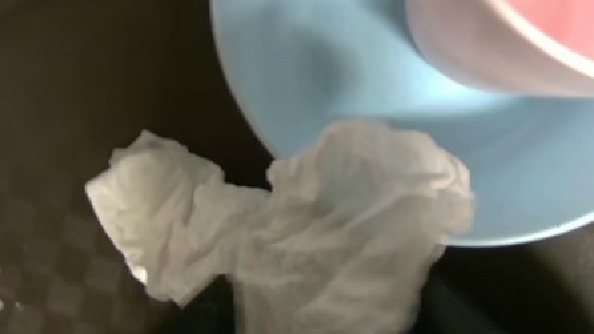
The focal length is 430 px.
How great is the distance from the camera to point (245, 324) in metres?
0.091

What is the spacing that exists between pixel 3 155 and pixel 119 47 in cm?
6.1

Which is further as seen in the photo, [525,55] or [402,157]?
[402,157]

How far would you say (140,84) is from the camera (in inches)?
6.20

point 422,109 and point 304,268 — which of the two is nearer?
point 304,268

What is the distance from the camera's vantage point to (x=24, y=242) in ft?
0.549

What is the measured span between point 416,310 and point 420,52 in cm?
8.0

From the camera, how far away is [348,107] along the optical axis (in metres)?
0.133

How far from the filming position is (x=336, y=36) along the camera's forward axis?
0.436 feet

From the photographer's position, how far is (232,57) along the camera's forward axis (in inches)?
4.03

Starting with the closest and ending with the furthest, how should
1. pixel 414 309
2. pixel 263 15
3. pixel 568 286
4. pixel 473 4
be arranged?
1. pixel 473 4
2. pixel 414 309
3. pixel 263 15
4. pixel 568 286

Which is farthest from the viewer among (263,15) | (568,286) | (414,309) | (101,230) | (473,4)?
(101,230)

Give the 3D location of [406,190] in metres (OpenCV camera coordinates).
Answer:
(0.022, 0.005, 0.086)

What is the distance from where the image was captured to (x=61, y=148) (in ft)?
0.536

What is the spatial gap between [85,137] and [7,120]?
3.2 centimetres

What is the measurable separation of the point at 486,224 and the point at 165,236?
3.48 inches

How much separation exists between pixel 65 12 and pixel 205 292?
0.130m

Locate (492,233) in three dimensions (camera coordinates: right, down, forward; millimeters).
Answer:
(45, 15, 97)

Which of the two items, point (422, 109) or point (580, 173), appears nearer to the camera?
point (580, 173)

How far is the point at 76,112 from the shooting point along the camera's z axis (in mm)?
162

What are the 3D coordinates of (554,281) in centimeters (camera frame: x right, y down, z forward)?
(8.5, 3.8, 13.9)

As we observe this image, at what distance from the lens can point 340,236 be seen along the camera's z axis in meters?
0.089

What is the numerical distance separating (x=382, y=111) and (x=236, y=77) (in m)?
0.053
